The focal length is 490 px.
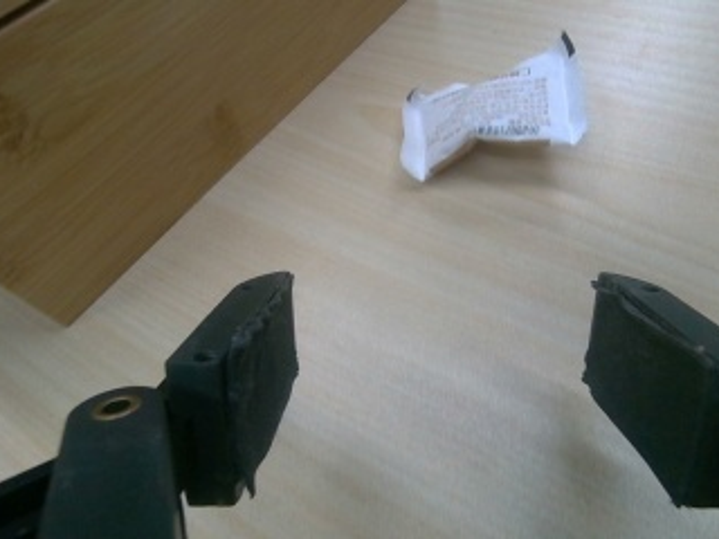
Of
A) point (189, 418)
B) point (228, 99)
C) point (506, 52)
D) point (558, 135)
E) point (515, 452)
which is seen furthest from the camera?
point (506, 52)

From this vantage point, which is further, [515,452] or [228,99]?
[228,99]

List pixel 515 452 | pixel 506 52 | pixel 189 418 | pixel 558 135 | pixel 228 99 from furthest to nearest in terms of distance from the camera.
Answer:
pixel 506 52
pixel 228 99
pixel 558 135
pixel 515 452
pixel 189 418

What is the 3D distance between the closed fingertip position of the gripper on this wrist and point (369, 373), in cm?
3.4

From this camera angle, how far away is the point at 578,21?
0.202 meters

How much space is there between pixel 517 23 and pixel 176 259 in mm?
173

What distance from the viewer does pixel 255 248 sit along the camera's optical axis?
16.7 cm

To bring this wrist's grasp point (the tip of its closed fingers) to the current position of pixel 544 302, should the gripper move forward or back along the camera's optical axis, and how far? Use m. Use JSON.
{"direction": "forward", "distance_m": 0.025}

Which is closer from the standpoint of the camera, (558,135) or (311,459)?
(311,459)

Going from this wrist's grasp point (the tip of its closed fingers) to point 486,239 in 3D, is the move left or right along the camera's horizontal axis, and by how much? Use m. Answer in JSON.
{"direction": "right", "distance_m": 0.023}

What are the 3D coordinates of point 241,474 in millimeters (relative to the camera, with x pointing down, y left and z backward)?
(29, 17, -71)

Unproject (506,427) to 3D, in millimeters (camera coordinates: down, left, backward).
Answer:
(40, -37, -120)

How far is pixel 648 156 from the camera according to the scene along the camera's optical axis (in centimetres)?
15.7

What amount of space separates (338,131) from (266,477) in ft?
0.414

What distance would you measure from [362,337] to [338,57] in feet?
0.436

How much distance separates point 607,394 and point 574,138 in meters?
0.089

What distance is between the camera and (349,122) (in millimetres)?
193

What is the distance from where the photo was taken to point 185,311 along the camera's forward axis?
158mm

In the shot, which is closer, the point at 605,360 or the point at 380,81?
the point at 605,360

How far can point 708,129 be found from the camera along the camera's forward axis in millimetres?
158

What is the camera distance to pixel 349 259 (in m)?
0.157

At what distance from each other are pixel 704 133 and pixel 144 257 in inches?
7.75

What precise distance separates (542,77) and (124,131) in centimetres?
13.4

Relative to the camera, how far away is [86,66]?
5.34 inches

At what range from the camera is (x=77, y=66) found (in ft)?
0.438

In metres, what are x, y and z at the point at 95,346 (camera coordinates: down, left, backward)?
(0.024, 0.082, -0.157)

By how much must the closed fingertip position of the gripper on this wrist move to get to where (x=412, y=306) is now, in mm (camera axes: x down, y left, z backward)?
(2, 2, -32)
